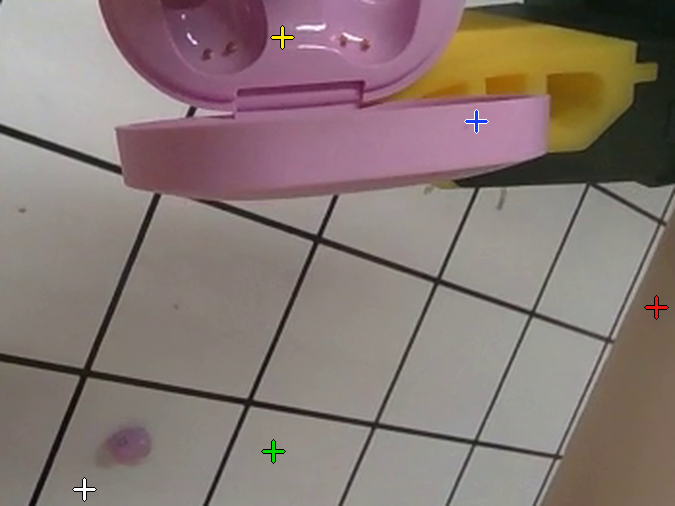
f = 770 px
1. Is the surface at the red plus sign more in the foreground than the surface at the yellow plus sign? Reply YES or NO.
NO
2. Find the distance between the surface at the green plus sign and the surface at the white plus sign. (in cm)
11.2 centimetres
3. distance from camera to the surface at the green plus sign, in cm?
45.6 centimetres
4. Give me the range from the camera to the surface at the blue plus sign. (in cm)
9.3 centimetres
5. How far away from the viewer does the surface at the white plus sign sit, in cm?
39.2 centimetres
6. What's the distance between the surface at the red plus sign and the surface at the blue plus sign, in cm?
59.9 centimetres
